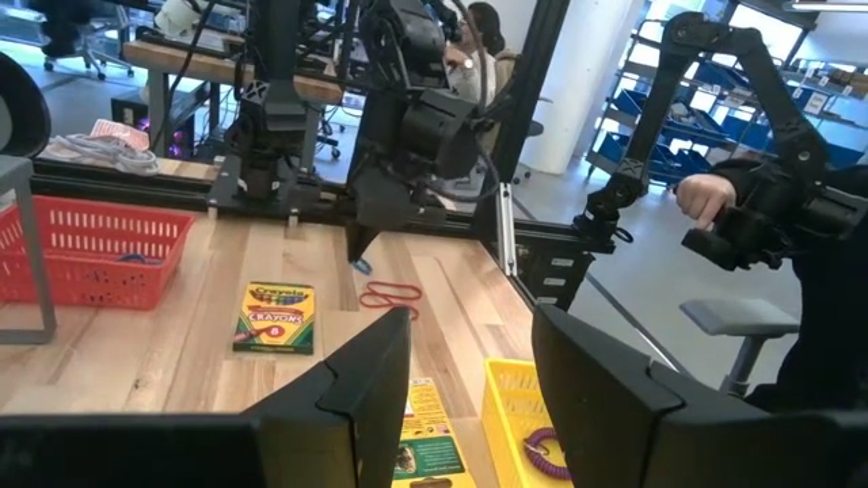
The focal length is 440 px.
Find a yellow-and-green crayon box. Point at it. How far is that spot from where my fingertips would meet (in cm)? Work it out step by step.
Where the fingertips would meet: at (477, 325), depth ≈ 11.0 cm
Yellow-and-green crayon box: at (278, 305), depth ≈ 45.3 cm
Ahead = object depth − fingertip depth = 45.3 − 11.0 = 34.3 cm
Right of the fingertips ≈ -17.3 cm
Down from the fingertips ≈ 4.0 cm
Distance = √(ahead² + right² + down²) = √(34.3² + (-17.3)² + 4.0²) = 38.6 cm
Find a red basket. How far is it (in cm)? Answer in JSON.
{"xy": [95, 235], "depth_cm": 46.5}
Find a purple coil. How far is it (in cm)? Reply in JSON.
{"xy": [535, 453], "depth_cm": 36.6}
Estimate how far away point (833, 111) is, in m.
4.436
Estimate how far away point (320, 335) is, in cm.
44.4
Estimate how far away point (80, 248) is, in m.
0.465
